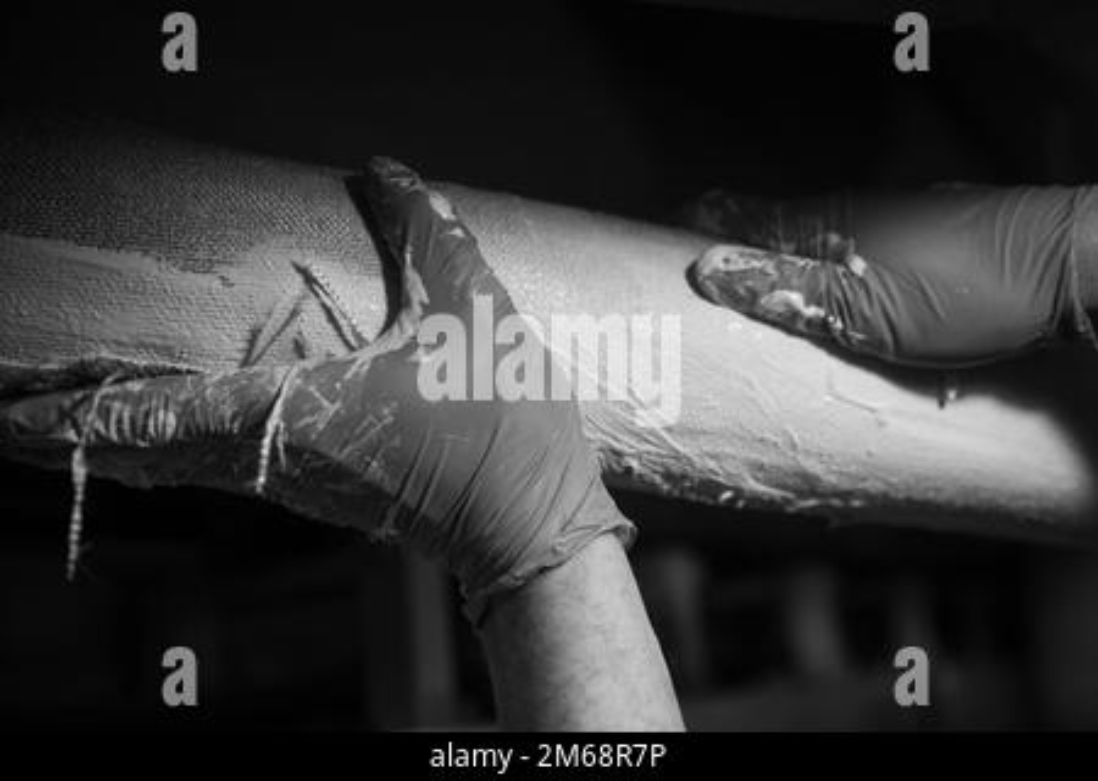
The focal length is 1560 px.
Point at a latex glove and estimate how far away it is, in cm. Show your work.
Pixel: (901, 269)
Edges: (696, 264), (1077, 284)
Apparent span = √((1077 − 696)² + (284 − 264)²) = 382 px
Actual span ≈ 15.5 cm
Distance = focal length × actual span / apparent span = 1560 × 15.5 / 382 = 63.3 cm
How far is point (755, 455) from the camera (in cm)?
63.6
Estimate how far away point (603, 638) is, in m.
0.54
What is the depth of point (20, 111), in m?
0.56
